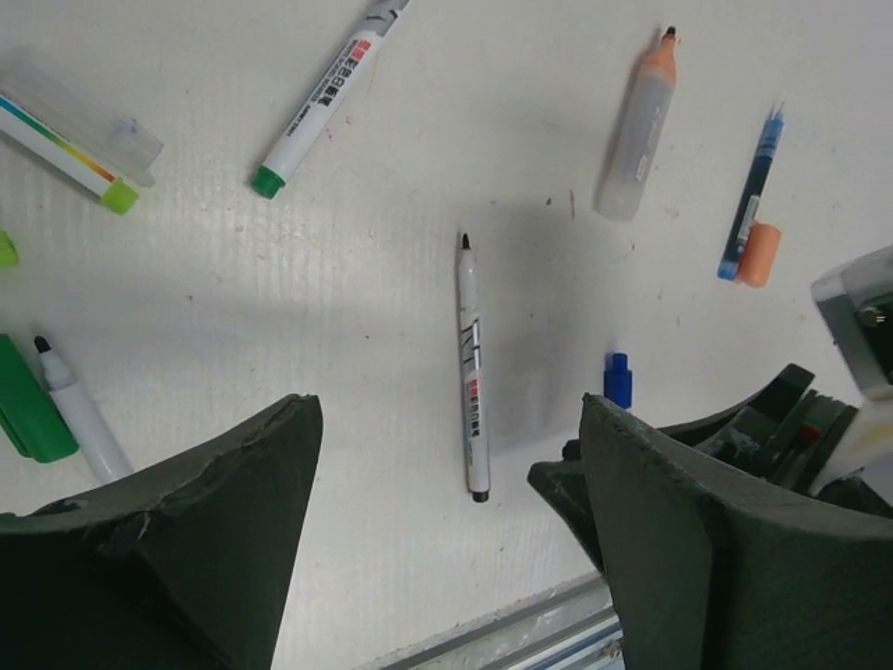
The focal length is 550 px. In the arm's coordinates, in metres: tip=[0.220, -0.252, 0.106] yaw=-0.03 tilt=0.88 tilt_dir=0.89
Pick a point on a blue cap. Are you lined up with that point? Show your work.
Blue cap: pixel (618, 376)
Going straight down, the gripper lands at: (318, 346)
Offset right in the picture ≈ 0.177 m
Offset up in the picture ≈ -0.039 m
Picture right, in the arm's axes = (cos(yaw), sin(yaw)) = (cos(-0.03), sin(-0.03)) = (1.000, -0.030)
Picture up, in the arm's axes = (-sin(yaw), cos(yaw)) = (0.030, 1.000)
Move = offset right × picture right + offset up × picture up = 0.177 × (1.000, -0.030) + (-0.039) × (0.030, 1.000) = (0.176, -0.044) m
Target = tip + move = (0.220, -0.252) + (0.176, -0.044) = (0.396, -0.296) m
Length of the move = √(0.176² + (-0.044)²) = 0.181 m
Lined up (within 0.02 m)? 0.181 ≥ 0.02, so no
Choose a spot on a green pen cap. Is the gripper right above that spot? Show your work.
Green pen cap: pixel (32, 422)
Going straight down, the gripper lands at: (318, 346)
Offset right in the picture ≈ -0.095 m
Offset up in the picture ≈ -0.010 m
Picture right, in the arm's axes = (cos(yaw), sin(yaw)) = (cos(-0.03), sin(-0.03)) = (1.000, -0.030)
Picture up, in the arm's axes = (-sin(yaw), cos(yaw)) = (0.030, 1.000)
Move = offset right × picture right + offset up × picture up = -0.095 × (1.000, -0.030) + (-0.010) × (0.030, 1.000) = (-0.095, -0.007) m
Target = tip + move = (0.220, -0.252) + (-0.095, -0.007) = (0.125, -0.259) m
Length of the move = √((-0.095)² + (-0.007)²) = 0.095 m
Lined up (within 0.02 m)? 0.095 ≥ 0.02, so no
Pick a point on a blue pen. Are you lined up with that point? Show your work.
Blue pen: pixel (773, 126)
Going straight down, the gripper lands at: (318, 346)
Offset right in the picture ≈ 0.321 m
Offset up in the picture ≈ 0.114 m
Picture right, in the arm's axes = (cos(yaw), sin(yaw)) = (cos(-0.03), sin(-0.03)) = (1.000, -0.030)
Picture up, in the arm's axes = (-sin(yaw), cos(yaw)) = (0.030, 1.000)
Move = offset right × picture right + offset up × picture up = 0.321 × (1.000, -0.030) + 0.114 × (0.030, 1.000) = (0.324, 0.104) m
Target = tip + move = (0.220, -0.252) + (0.324, 0.104) = (0.544, -0.148) m
Length of the move = √(0.324² + 0.104²) = 0.340 m
Lined up (within 0.02 m)? 0.340 ≥ 0.02, so no
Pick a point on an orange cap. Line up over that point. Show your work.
Orange cap: pixel (763, 243)
Going straight down, the gripper lands at: (318, 346)
Offset right in the picture ≈ 0.307 m
Offset up in the picture ≈ 0.036 m
Picture right, in the arm's axes = (cos(yaw), sin(yaw)) = (cos(-0.03), sin(-0.03)) = (1.000, -0.030)
Picture up, in the arm's axes = (-sin(yaw), cos(yaw)) = (0.030, 1.000)
Move = offset right × picture right + offset up × picture up = 0.307 × (1.000, -0.030) + 0.036 × (0.030, 1.000) = (0.308, 0.027) m
Target = tip + move = (0.220, -0.252) + (0.308, 0.027) = (0.528, -0.225) m
Length of the move = √(0.308² + 0.027²) = 0.309 m
Lined up before the move (within 0.02 m)? 0.309 ≥ 0.02, so no
